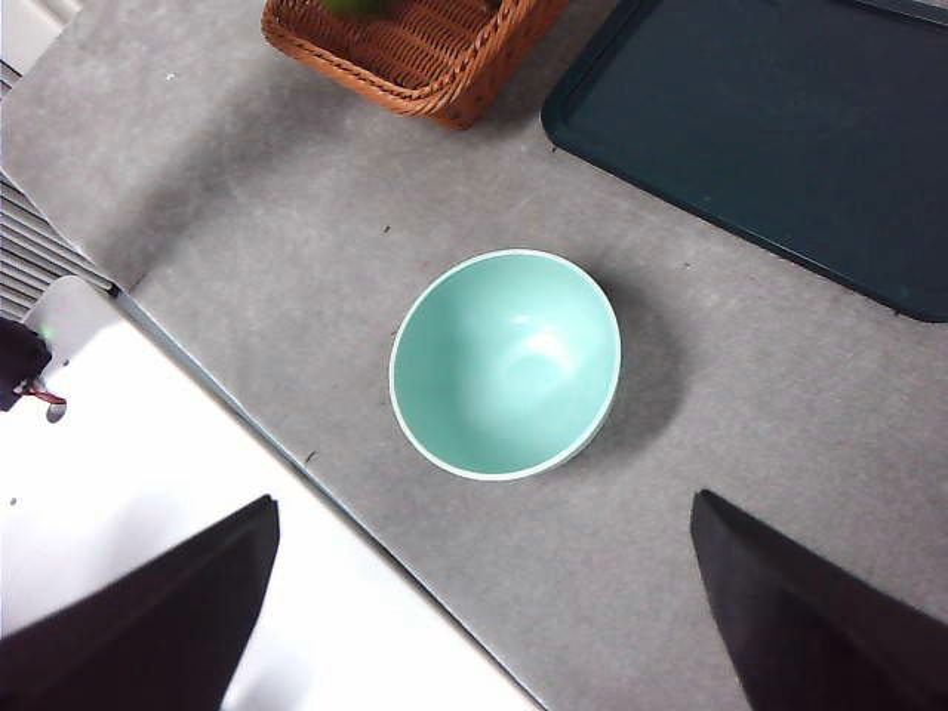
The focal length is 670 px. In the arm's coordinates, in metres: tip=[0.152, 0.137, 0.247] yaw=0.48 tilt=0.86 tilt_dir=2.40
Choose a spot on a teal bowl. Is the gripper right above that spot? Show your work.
Teal bowl: pixel (504, 363)
Where the gripper would land: (662, 602)
Gap right in the image ≈ -0.075 m
Gap up in the image ≈ 0.130 m
Image right, in the arm's axes = (cos(yaw), sin(yaw)) = (cos(0.48), sin(0.48)) = (0.887, 0.462)
Image up, in the arm's axes = (-sin(yaw), cos(yaw)) = (-0.462, 0.887)
Move = gap right × image right + gap up × image up = -0.075 × (0.887, 0.462) + 0.130 × (-0.462, 0.887) = (-0.127, 0.081) m
Target = tip + move = (0.152, 0.137) + (-0.127, 0.081) = (0.025, 0.218) m
Distance to move = √((-0.127)² + 0.081²) = 0.151 m
Lined up (within 0.02 m)? 0.151 ≥ 0.02, so no
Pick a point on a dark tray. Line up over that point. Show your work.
Dark tray: pixel (770, 125)
Where the gripper would land: (662, 602)
Gap right in the image ≈ 0.086 m
Gap up in the image ≈ 0.254 m
Image right, in the arm's axes = (cos(yaw), sin(yaw)) = (cos(0.48), sin(0.48)) = (0.887, 0.462)
Image up, in the arm's axes = (-sin(yaw), cos(yaw)) = (-0.462, 0.887)
Move = gap right × image right + gap up × image up = 0.086 × (0.887, 0.462) + 0.254 × (-0.462, 0.887) = (-0.041, 0.265) m
Target = tip + move = (0.152, 0.137) + (-0.041, 0.265) = (0.111, 0.402) m
Distance to move = √((-0.041)² + 0.265²) = 0.268 m
Lined up already (within 0.02 m)? 0.268 ≥ 0.02, so no
